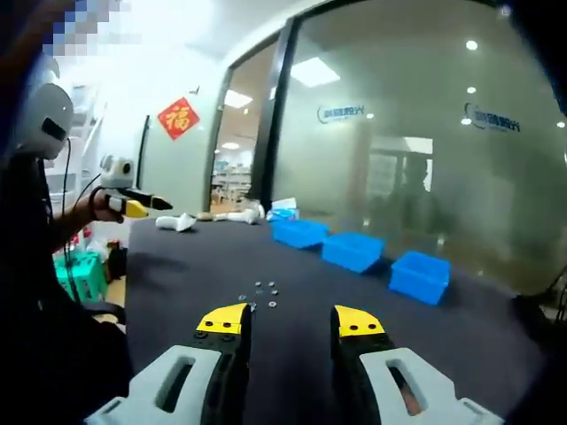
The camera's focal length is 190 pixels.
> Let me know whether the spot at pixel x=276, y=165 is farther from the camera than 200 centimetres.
no
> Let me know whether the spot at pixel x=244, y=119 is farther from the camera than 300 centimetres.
no
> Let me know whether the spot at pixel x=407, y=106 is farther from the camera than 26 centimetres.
yes
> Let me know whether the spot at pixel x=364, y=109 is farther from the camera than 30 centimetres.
yes
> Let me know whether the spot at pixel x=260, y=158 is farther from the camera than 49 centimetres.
yes
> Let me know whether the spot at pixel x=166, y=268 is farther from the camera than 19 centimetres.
yes
